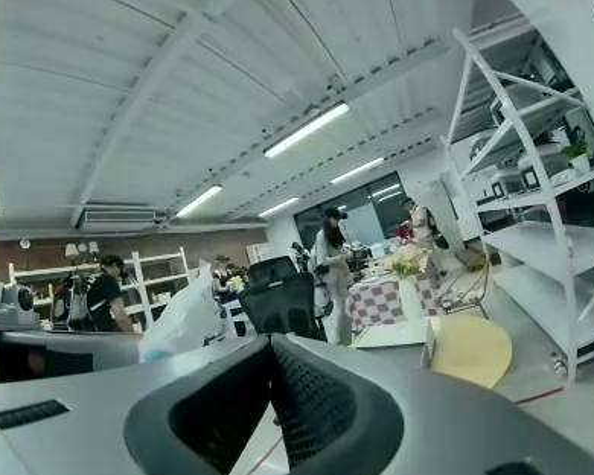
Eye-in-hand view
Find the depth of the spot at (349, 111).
I'd estimate 3.2 m.
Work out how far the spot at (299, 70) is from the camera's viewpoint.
It's roughly 2.1 m from the lens.
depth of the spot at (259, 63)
That's 1.8 m.
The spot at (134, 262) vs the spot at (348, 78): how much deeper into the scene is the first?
The spot at (134, 262) is 1.1 m farther back.
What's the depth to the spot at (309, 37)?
The depth is 1.7 m.
